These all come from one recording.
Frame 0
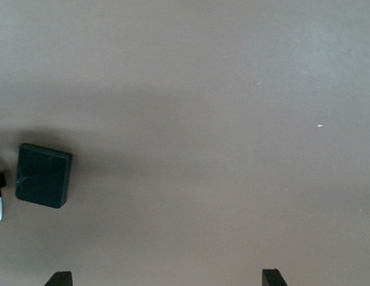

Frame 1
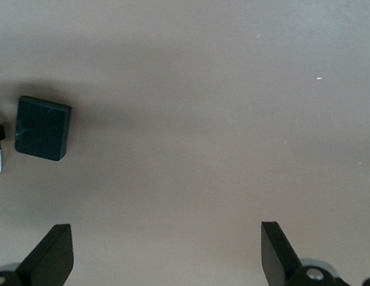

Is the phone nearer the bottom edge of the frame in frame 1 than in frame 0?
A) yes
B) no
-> B
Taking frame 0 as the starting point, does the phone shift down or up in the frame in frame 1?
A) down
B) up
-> B
